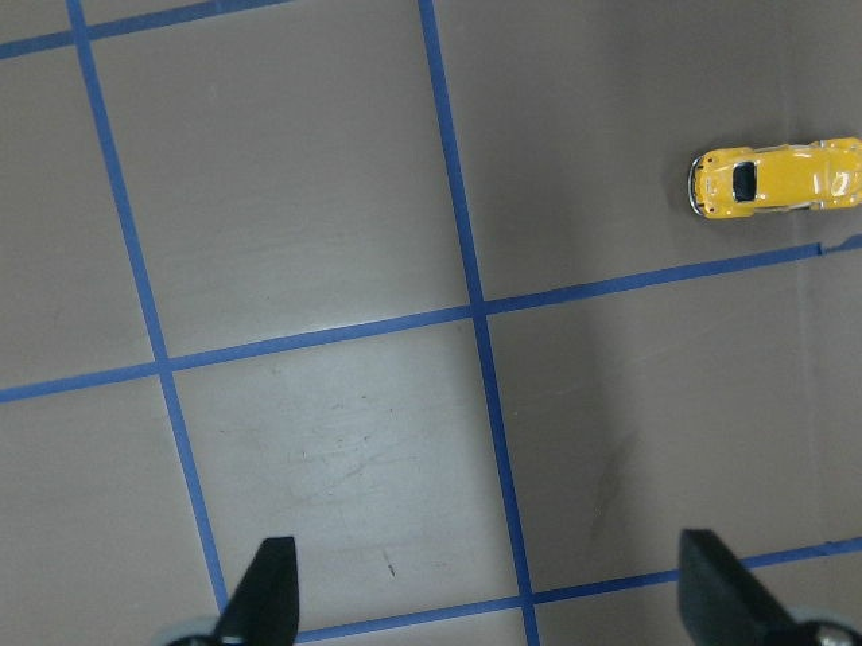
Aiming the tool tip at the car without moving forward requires 19.0 centimetres to the right and 12.6 centimetres up.
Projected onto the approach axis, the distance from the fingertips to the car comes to 27.4 centimetres.
